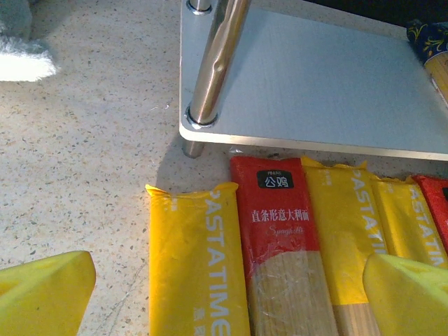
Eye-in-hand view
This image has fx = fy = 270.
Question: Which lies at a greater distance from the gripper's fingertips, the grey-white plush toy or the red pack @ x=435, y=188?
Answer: The red pack.

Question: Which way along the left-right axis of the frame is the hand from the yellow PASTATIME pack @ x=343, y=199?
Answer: Left.

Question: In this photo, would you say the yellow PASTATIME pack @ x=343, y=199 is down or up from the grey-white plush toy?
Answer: Down.

